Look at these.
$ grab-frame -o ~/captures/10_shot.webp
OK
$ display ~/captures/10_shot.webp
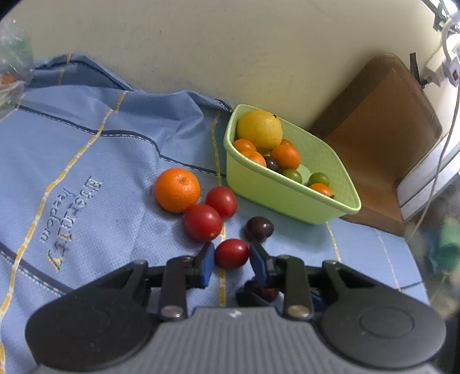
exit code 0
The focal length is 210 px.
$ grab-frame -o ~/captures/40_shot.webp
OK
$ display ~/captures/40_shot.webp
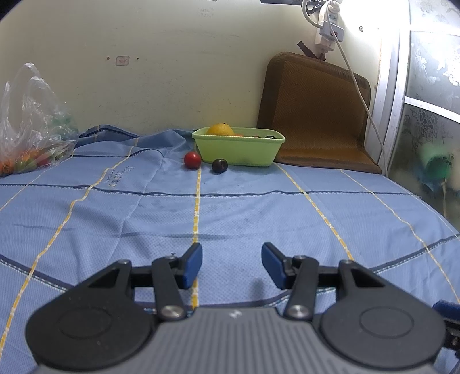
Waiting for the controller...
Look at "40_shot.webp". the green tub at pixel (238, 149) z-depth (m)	0.367
